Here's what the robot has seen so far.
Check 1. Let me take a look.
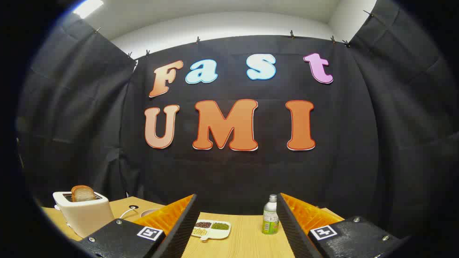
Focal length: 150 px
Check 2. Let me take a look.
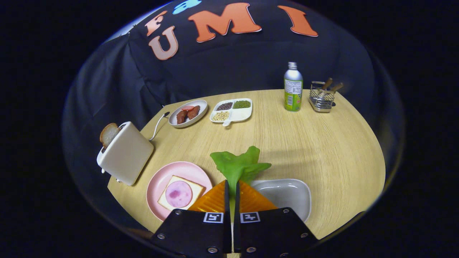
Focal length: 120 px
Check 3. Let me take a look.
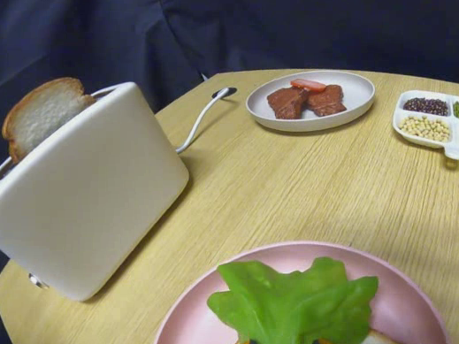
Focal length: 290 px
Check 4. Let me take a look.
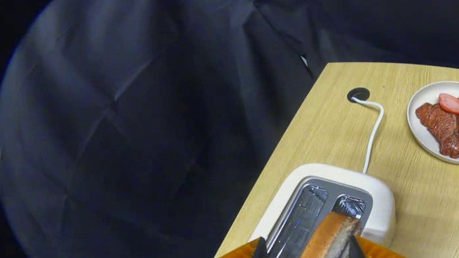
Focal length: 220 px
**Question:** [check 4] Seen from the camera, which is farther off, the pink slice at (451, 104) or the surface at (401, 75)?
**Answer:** surface at (401, 75)

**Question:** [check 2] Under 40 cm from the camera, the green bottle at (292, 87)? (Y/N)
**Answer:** Y.

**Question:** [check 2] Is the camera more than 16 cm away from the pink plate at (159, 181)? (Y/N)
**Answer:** Y.

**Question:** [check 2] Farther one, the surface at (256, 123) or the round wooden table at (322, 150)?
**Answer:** surface at (256, 123)

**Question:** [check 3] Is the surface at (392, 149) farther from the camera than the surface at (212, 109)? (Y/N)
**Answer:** N.

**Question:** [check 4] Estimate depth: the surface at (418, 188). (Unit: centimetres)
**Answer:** 22.9

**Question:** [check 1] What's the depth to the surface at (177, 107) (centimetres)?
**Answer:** 99.7

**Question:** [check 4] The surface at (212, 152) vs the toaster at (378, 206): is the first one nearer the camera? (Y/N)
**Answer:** N.

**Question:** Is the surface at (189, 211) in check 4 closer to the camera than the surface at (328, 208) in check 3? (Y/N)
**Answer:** N.

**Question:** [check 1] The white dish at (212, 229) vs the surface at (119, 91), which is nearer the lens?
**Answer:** white dish at (212, 229)

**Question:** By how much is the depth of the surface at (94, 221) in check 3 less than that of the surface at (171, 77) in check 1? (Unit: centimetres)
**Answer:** 84.4

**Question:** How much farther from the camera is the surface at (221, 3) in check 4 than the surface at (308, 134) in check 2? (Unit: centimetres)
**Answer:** 41.6

